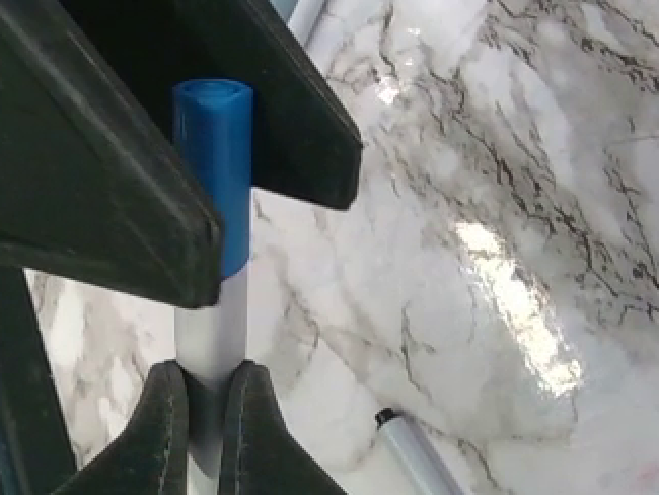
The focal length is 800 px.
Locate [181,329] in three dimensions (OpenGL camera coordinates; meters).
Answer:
(-0.025, -0.014, -0.134)

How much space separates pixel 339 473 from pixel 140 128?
223 millimetres

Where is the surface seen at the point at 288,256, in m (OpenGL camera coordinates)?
(-0.017, -0.004, -0.318)

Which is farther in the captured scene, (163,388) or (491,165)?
(491,165)

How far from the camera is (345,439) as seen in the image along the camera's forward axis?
0.29 meters

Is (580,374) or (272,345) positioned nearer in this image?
(580,374)

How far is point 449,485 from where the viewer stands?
0.877ft

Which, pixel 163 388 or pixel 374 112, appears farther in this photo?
pixel 374 112

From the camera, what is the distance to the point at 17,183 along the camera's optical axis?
10.0 centimetres

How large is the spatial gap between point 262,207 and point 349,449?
0.10 metres

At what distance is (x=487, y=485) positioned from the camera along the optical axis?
26.0cm

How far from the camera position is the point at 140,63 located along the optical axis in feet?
0.44

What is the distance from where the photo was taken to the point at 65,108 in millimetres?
92

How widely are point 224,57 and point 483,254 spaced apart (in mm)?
161

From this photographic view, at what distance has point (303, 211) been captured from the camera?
316mm

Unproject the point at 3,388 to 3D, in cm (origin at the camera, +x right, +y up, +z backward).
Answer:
(-18.2, -7.8, -42.5)

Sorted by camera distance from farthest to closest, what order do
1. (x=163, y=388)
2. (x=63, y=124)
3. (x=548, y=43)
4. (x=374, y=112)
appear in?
1. (x=374, y=112)
2. (x=548, y=43)
3. (x=163, y=388)
4. (x=63, y=124)

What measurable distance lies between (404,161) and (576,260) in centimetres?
7.2

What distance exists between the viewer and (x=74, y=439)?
38.4cm

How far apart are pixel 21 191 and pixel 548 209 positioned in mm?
192

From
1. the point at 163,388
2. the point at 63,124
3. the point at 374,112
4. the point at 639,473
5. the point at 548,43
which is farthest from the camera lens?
the point at 374,112

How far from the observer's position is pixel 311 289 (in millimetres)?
310

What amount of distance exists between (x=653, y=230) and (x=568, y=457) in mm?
72
